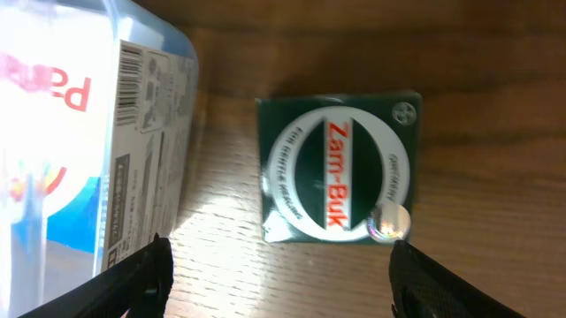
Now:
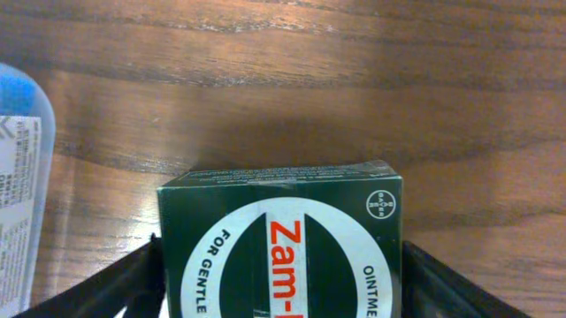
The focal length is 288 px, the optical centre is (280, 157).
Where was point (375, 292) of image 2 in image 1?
[395, 172]
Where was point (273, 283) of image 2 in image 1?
[328, 163]
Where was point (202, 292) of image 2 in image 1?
[281, 167]
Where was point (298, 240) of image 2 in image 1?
[346, 135]
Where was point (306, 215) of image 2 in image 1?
[352, 119]
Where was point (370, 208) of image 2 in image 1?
[396, 115]
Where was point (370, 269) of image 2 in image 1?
[393, 156]
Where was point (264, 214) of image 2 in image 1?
[324, 117]
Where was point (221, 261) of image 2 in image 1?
[294, 147]
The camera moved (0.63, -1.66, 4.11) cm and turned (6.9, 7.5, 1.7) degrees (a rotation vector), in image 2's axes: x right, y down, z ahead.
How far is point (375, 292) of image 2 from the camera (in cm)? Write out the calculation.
In image 1: (395, 172)
Lens distortion: small
Without the rotation = (395, 172) rotated by (-6.9, -7.5, -1.7) degrees = (355, 203)
Shift in y = 203 - 292 = -89 px
Pixels from centre = 203 - 157 = 46 px
Depth = (focal length * move down - pixels from centre * move ahead) / shift = (288 * (-1.66) - 46 * 4.11) / (-89) = (-478.08 - 189.06) / (-89) = -667.14 / (-89) = 7.5 cm
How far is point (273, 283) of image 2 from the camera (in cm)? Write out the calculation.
In image 1: (328, 163)
Lens distortion: small
Without the rotation = (328, 163) rotated by (-6.9, -7.5, -1.7) degrees = (291, 197)
Shift in y = 197 - 283 = -86 px
Pixels from centre = 197 - 157 = 40 px
Depth = (focal length * move down - pixels from centre * move ahead) / shift = (288 * (-1.66) - 40 * 4.11) / (-86) = (-478.08 - 164.4) / (-86) = -642.48 / (-86) = 7.5 cm
